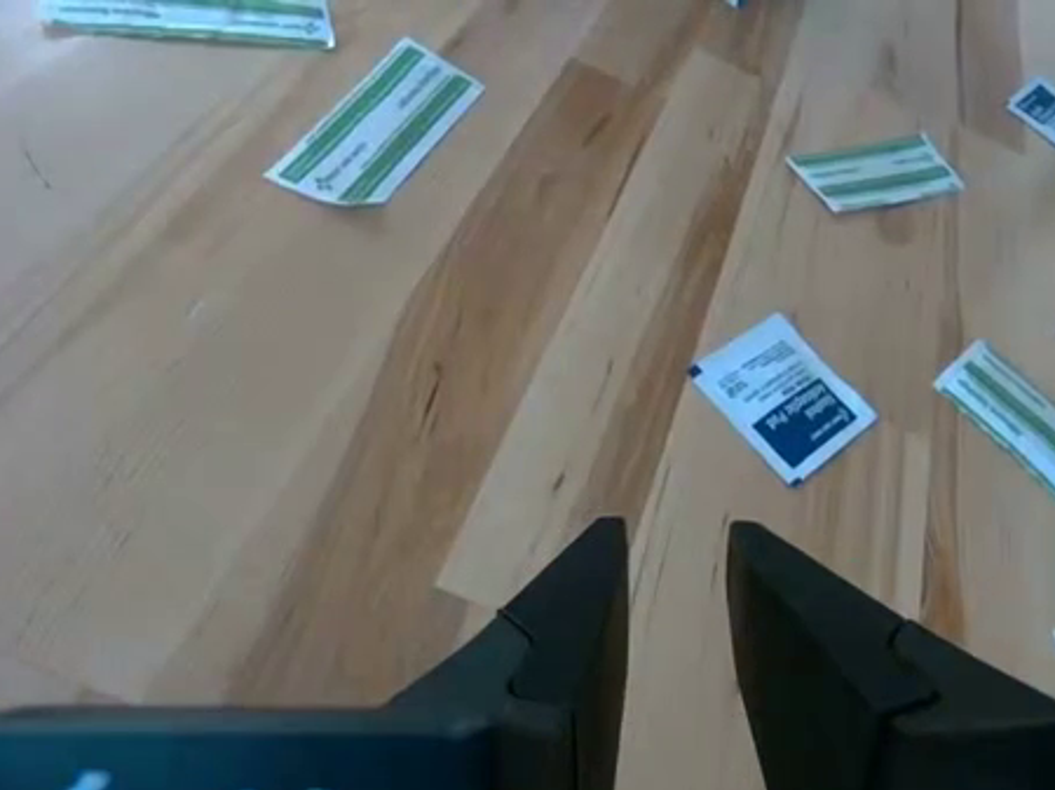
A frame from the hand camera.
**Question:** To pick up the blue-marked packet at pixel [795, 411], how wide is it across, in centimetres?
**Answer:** The blue-marked packet at pixel [795, 411]: about 5.0 centimetres.

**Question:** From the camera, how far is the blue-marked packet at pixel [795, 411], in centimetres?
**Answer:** It's about 25.0 centimetres away.

